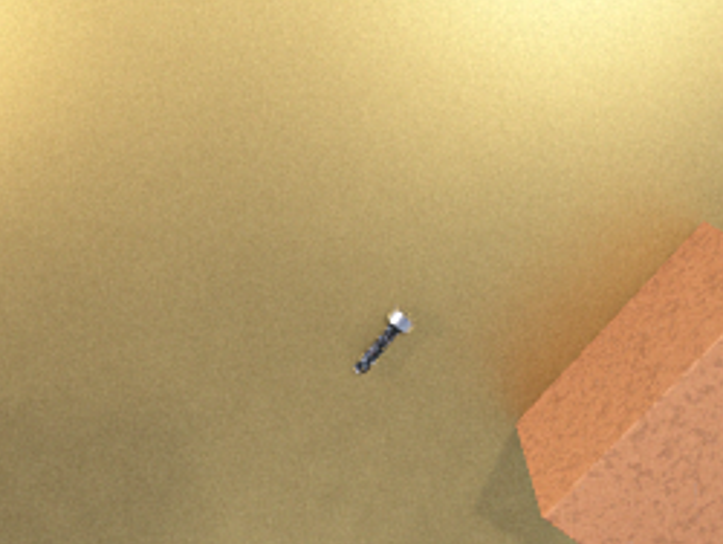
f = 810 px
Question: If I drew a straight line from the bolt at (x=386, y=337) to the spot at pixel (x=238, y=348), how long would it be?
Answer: Around 2.5 inches, point to point.

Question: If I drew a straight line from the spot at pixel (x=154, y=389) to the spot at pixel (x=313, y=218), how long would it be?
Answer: Around 4.1 inches, point to point.

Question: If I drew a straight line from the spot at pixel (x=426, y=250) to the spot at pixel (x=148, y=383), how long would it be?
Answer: Around 5.2 inches, point to point.

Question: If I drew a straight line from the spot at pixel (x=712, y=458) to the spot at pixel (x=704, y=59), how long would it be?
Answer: Around 5.9 inches, point to point.

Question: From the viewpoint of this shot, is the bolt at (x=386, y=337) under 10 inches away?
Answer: No

